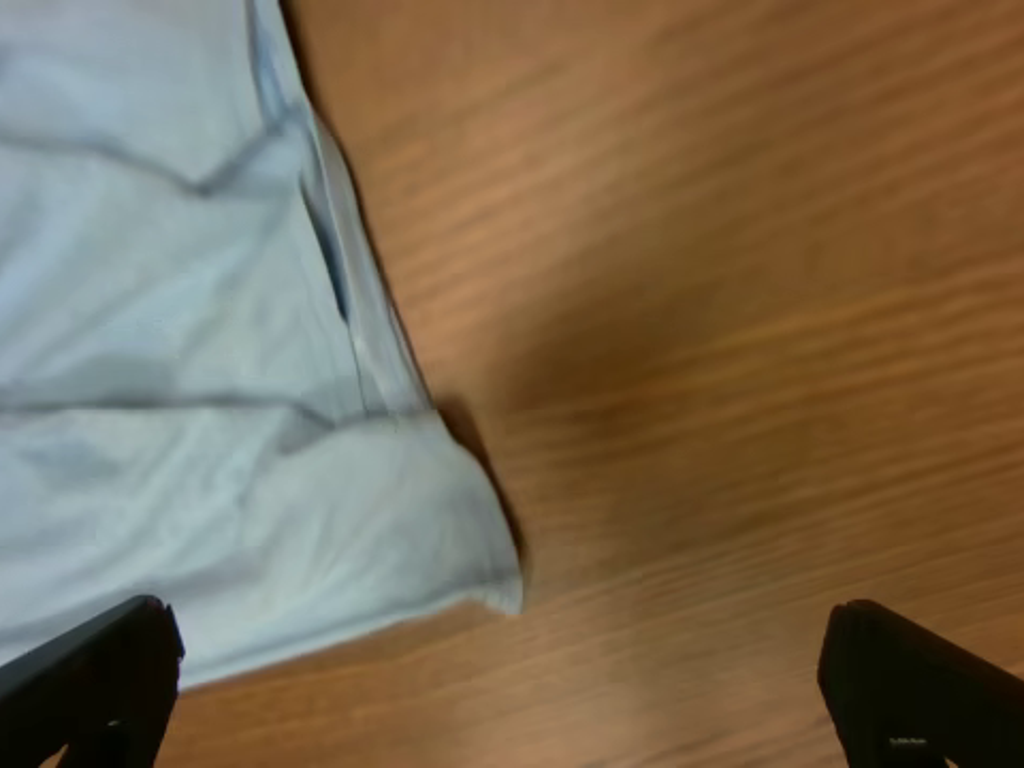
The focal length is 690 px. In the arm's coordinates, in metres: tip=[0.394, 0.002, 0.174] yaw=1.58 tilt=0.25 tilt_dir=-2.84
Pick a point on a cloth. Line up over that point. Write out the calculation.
Cloth: pixel (129, 417)
Where the gripper would land: (535, 381)
Gap right in the image ≈ -0.173 m
Gap up in the image ≈ -0.018 m
Image right, in the arm's axes = (cos(yaw), sin(yaw)) = (cos(1.58), sin(1.58)) = (-0.009, 1.000)
Image up, in the arm's axes = (-sin(yaw), cos(yaw)) = (-1.000, -0.009)
Move = gap right * image right + gap up * image up = -0.173 * (-0.009, 1.000) + (-0.018) * (-1.000, -0.009) = (0.020, -0.173) m
Goal = tip + move = (0.394, 0.002) + (0.020, -0.173) = (0.414, -0.171) m
Distance to move = sqrt(0.020^2 + (-0.173)^2) = 0.174 m
Lined up already (within 0.02 m)? 0.174 >= 0.02, so no
